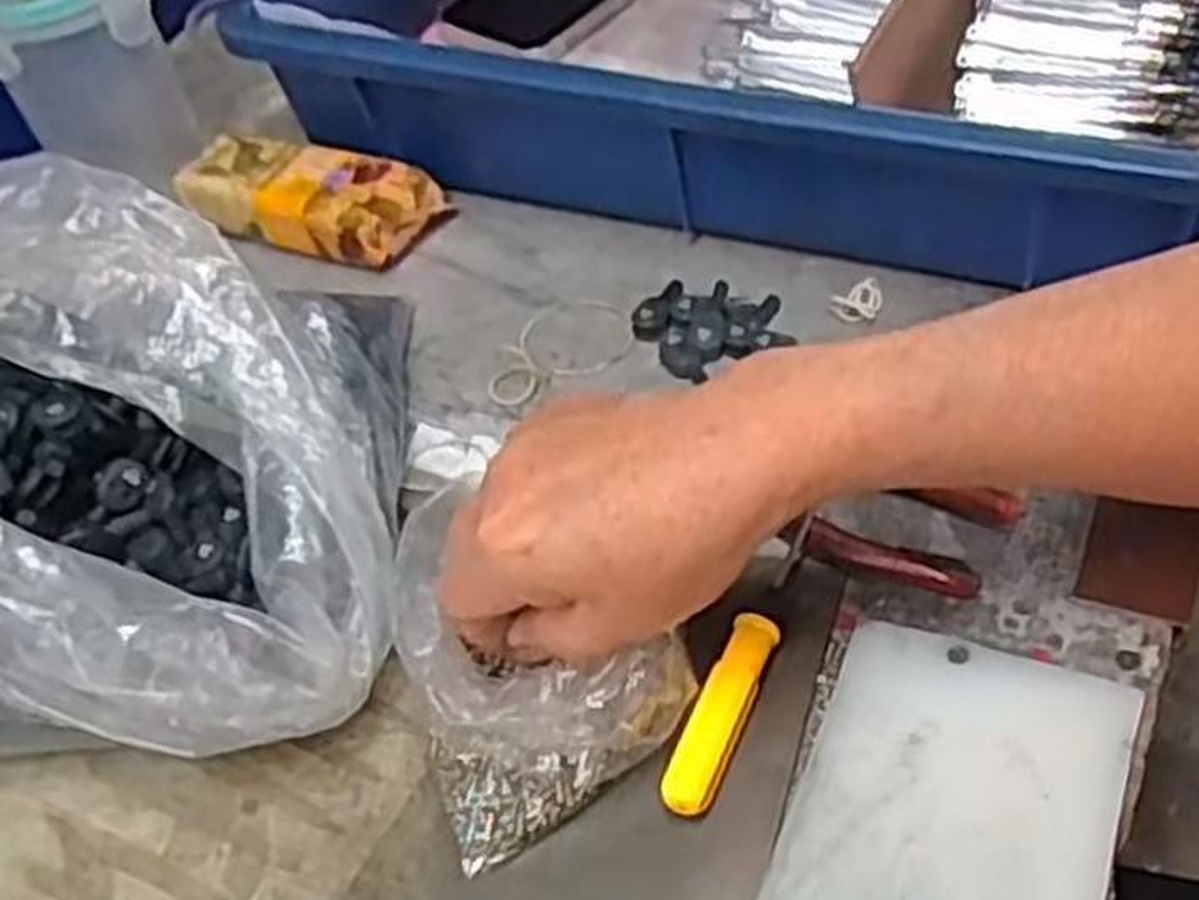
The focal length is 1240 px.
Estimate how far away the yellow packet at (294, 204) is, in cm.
55.1
